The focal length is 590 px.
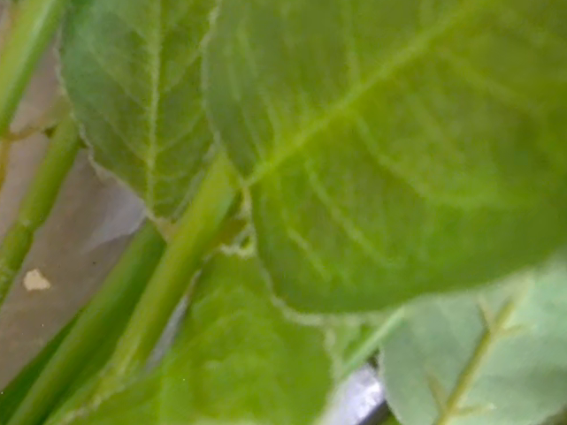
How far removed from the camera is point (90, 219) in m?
0.112

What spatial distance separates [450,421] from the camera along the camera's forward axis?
11.0 centimetres

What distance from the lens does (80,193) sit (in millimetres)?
110

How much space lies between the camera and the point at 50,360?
0.367 feet

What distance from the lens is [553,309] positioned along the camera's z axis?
3.98 inches
